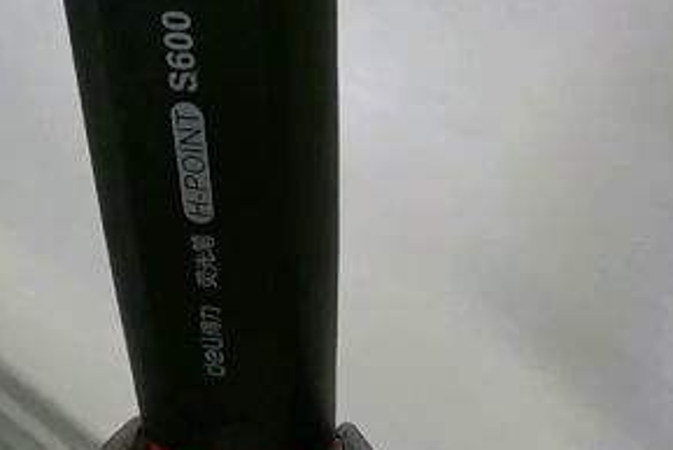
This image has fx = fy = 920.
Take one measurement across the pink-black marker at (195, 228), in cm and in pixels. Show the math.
Physical span: about 2.5 cm
Opposite edges: (106, 230), (336, 226)
Span in the image = sqrt((336 - 106)^2 + (230 - 226)^2) = 230 px
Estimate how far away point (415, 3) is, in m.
0.215
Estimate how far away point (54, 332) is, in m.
0.331
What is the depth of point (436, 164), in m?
0.231
